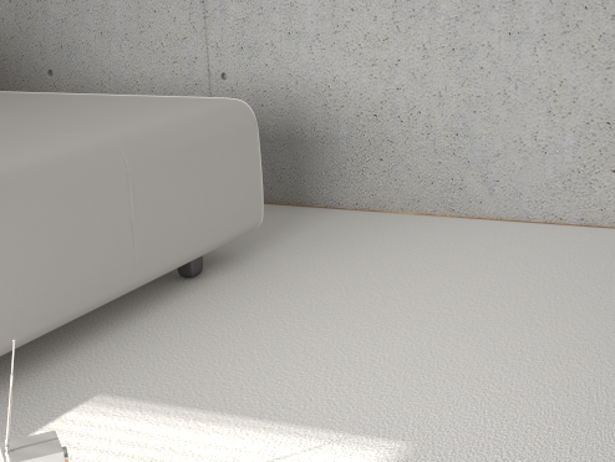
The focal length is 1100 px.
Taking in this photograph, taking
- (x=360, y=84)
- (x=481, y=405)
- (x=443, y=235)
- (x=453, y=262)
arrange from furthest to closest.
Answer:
(x=360, y=84), (x=443, y=235), (x=453, y=262), (x=481, y=405)

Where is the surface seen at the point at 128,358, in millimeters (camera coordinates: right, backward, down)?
(-445, -2877, 315)

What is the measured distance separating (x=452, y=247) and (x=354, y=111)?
750 mm

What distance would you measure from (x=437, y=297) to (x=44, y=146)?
115 centimetres

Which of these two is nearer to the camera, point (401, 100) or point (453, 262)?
point (453, 262)

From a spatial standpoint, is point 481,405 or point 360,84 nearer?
point 481,405

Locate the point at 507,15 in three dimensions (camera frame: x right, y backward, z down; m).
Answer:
(0.69, -3.71, -0.74)

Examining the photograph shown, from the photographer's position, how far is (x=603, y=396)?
2433 mm

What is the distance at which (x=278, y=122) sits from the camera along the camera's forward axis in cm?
426

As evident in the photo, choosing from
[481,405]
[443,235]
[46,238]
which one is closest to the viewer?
[481,405]

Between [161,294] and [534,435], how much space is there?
1.42m

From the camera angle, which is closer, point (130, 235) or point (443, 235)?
point (130, 235)

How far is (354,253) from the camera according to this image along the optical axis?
3.63 meters

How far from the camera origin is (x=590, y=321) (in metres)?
2.88

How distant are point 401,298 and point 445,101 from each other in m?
1.01

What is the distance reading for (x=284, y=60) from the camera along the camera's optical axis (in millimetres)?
4179

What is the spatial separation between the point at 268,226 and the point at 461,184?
28.2 inches

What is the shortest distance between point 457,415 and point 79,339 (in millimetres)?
1125

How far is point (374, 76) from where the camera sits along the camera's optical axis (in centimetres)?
402

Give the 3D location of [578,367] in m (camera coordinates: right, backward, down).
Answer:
(0.64, -2.59, 0.32)

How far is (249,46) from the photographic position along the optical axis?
167 inches

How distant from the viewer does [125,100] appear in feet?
12.1

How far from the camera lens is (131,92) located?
180 inches
